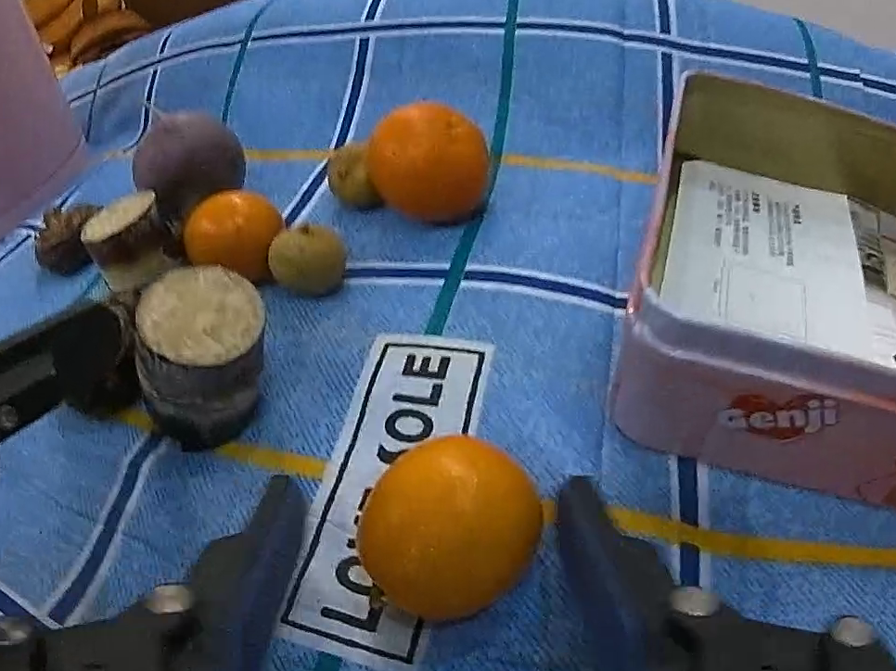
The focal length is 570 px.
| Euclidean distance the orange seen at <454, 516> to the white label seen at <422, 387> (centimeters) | 6.7 |
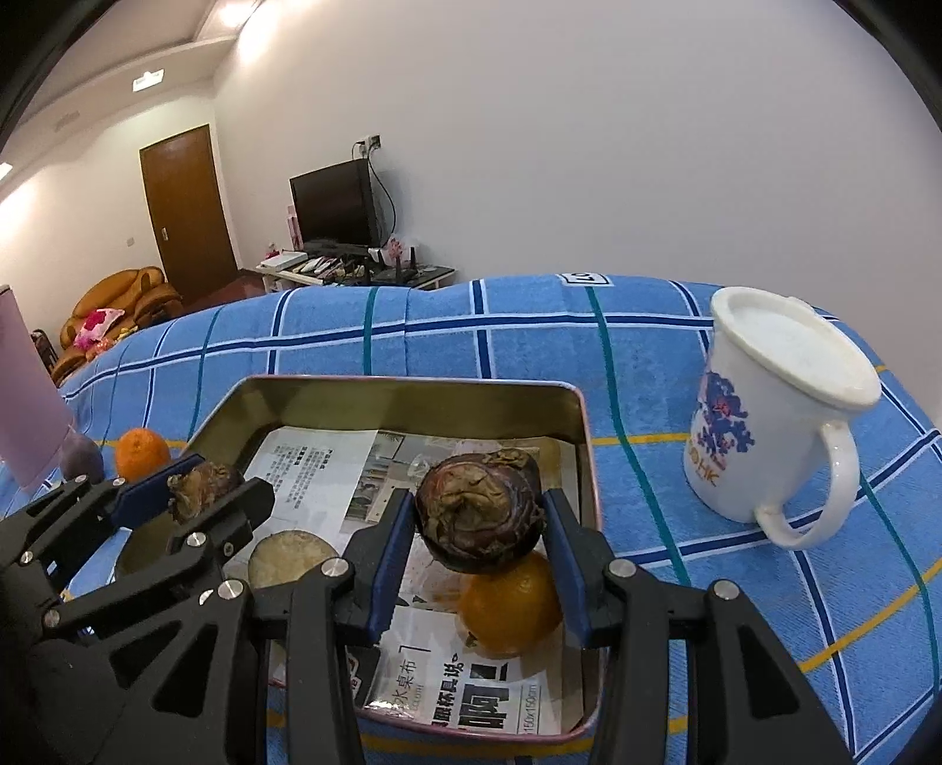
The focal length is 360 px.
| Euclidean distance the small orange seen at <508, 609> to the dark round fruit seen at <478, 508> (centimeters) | 3.7 |
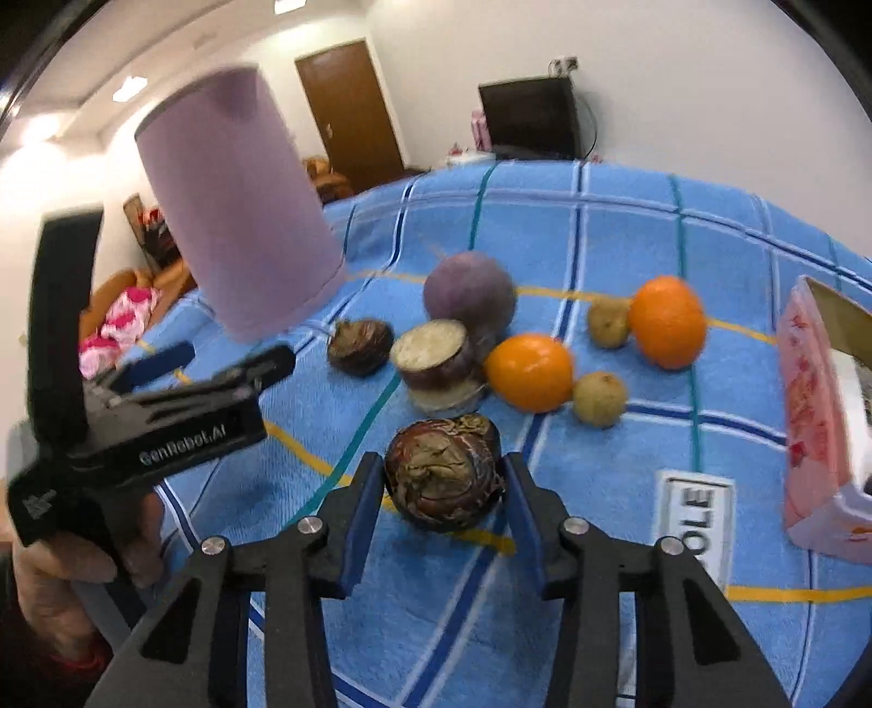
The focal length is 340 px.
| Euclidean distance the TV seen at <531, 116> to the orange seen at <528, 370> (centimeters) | 184.4 |
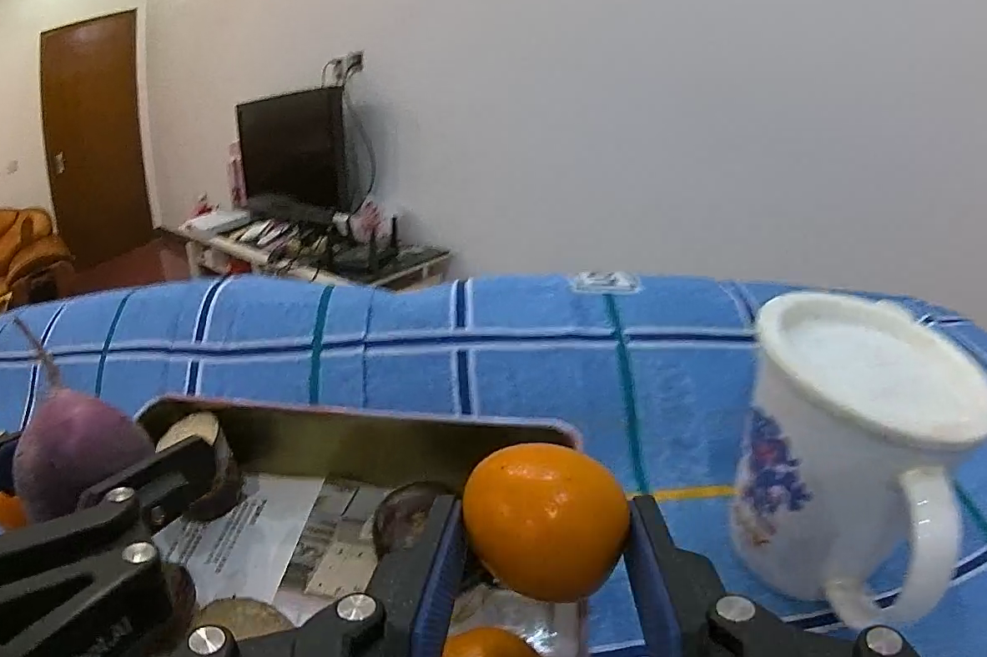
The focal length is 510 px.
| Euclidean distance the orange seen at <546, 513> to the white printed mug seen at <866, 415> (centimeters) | 9.5 |
